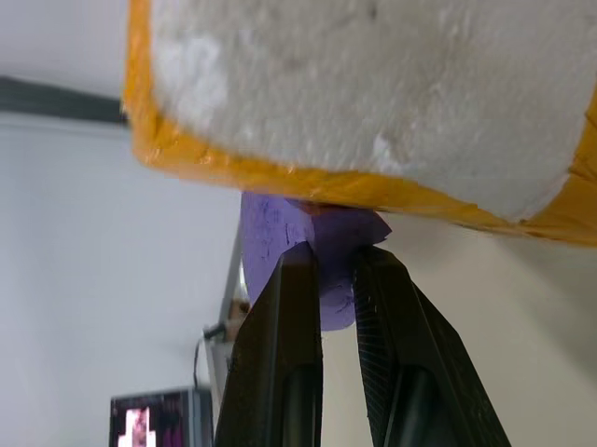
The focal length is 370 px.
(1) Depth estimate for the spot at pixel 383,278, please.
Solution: 75mm.
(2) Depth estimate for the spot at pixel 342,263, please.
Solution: 92mm.
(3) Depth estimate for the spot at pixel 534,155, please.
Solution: 61mm.
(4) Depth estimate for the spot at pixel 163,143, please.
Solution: 64mm.
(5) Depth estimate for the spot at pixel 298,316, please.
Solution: 68mm.
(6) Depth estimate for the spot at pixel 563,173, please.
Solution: 63mm.
